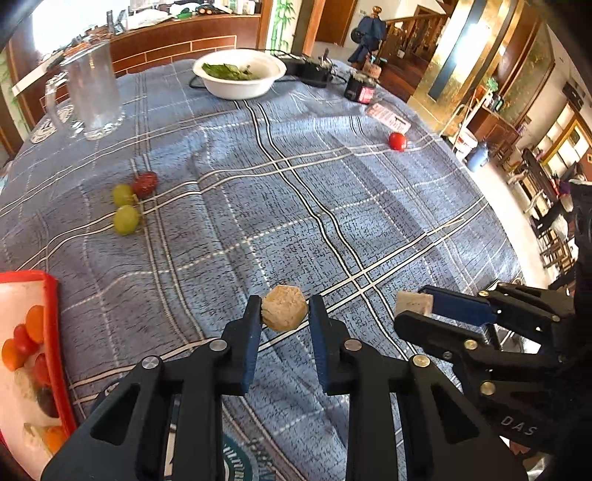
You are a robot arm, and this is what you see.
Assuming the small red fruit at 147,182 and the beige fruit chunk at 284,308 were identical in real size, which would cover more pixels, the beige fruit chunk or the small red fruit at 147,182?
The beige fruit chunk.
A cursor meant for the red tomato at 397,141 was placed on the beige fruit chunk by mistake. Which direction, as seen in this photo, corrects it: left or right?
Right.
If I put my fingers on the right side of the beige fruit chunk, from the camera's view, are they between the beige fruit chunk and the small red fruit at 147,182?
No.
If this photo were placed immediately to the right of another photo, would the red tomato at 397,141 be closer to the join than to this photo's outer edge?
No.
If a function returns true when its first argument is farther from the camera, does `check(the beige fruit chunk, the red tomato at 397,141)` return true?
No.
